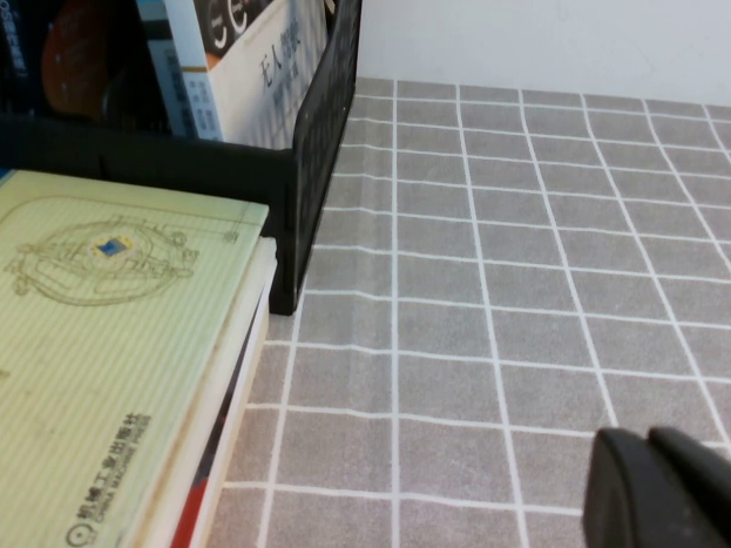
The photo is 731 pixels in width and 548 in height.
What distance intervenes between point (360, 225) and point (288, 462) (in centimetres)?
17.1

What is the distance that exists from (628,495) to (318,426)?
0.22 m

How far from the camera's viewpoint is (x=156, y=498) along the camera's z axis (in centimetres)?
20.7

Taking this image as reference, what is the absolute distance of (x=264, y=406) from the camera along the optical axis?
31.1 cm

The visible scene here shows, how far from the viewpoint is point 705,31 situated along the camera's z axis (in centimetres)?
55.5

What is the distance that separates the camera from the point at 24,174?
0.31m

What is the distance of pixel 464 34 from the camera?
556mm

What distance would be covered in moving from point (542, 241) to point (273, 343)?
0.595ft

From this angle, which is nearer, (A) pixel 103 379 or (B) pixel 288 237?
(A) pixel 103 379

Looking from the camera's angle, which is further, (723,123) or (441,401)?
(723,123)

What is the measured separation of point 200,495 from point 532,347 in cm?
19.0

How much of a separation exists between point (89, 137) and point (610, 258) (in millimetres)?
290

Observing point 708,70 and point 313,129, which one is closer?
point 313,129

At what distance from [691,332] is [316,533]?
23.0cm

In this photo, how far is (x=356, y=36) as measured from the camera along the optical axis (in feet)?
1.68

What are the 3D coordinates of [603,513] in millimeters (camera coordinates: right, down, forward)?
(36, 36, 108)

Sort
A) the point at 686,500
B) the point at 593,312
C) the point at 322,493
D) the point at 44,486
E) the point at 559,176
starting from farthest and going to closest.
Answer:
the point at 559,176
the point at 593,312
the point at 322,493
the point at 44,486
the point at 686,500

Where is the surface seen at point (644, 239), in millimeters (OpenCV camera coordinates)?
(171, -21, 440)

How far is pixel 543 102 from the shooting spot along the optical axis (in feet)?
1.86

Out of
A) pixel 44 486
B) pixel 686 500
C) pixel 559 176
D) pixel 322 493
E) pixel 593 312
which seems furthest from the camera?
pixel 559 176

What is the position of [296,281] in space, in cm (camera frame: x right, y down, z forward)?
(-3.4, 0.3, 34.8)

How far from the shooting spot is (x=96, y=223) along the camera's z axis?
0.949 feet

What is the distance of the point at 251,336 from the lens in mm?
291
